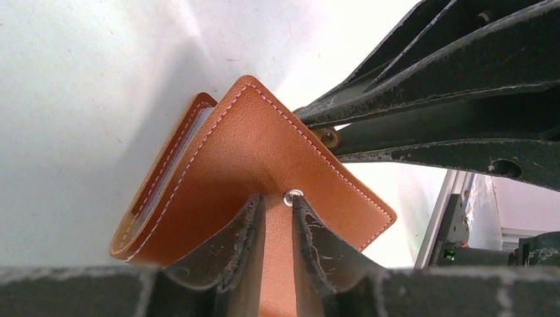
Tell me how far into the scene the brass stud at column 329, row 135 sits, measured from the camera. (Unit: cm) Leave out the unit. 16
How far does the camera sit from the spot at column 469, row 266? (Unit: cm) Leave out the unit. 35
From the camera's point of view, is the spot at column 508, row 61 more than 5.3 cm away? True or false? True.
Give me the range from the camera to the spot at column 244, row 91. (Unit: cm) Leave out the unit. 13
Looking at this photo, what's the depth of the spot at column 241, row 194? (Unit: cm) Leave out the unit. 14
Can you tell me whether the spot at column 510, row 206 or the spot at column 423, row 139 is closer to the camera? spot at column 423, row 139
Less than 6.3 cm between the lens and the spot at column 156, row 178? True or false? False.
